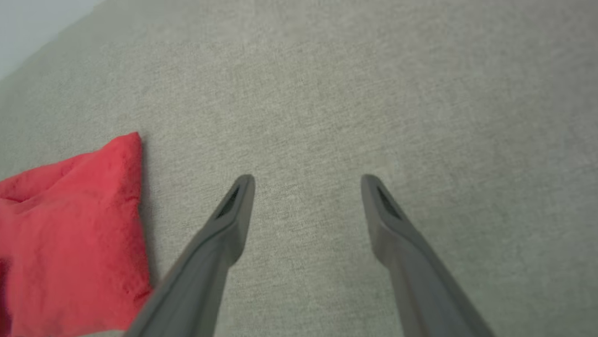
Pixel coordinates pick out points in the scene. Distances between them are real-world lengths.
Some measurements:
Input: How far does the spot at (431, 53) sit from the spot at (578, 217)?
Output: 12 cm
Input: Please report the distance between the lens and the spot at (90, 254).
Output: The depth is 19 cm.
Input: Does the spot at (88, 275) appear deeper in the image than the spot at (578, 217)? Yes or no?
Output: Yes.
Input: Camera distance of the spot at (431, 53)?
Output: Approximately 17 cm.
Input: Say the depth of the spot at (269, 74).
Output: 20 cm from the camera.
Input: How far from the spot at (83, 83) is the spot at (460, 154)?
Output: approx 38 cm
